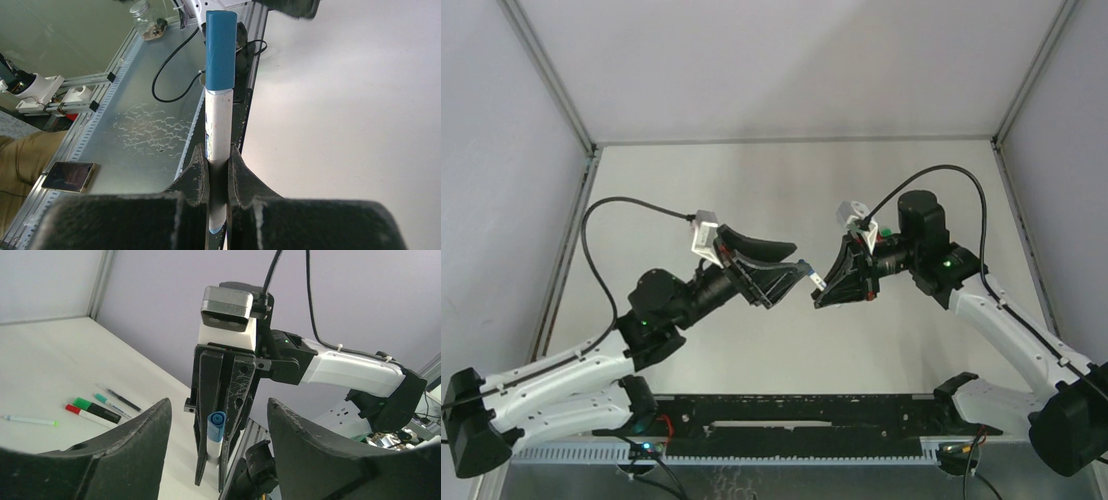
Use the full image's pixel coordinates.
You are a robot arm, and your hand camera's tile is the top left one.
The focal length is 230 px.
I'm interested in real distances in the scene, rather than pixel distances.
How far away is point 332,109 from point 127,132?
1.620 feet

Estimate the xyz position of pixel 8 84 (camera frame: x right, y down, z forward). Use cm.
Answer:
(-74.3, -14.3, 77.4)

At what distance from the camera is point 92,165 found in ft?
1.828

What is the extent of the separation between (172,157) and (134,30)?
2.229ft

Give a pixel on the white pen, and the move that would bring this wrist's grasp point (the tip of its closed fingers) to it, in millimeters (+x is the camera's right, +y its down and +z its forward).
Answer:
[217, 125], offset (0, -17, -51)

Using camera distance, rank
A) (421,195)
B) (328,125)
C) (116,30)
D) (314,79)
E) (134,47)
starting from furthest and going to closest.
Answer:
(116,30) > (134,47) > (314,79) > (328,125) > (421,195)

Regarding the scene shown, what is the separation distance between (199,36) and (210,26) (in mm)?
692

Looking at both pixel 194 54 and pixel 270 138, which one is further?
pixel 194 54

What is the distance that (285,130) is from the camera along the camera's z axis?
0.435m

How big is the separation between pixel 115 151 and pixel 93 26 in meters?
1.344

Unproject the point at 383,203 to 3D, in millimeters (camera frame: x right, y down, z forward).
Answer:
(230, 112, 317)

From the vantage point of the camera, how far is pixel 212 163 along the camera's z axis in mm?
110

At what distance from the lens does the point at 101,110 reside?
27.40 inches

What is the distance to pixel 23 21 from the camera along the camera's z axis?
142.0cm

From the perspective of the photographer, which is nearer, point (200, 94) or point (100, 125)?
point (200, 94)

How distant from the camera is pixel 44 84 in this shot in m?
0.818

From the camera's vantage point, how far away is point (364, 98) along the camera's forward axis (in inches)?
16.23

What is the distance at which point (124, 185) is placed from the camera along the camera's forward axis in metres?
0.502
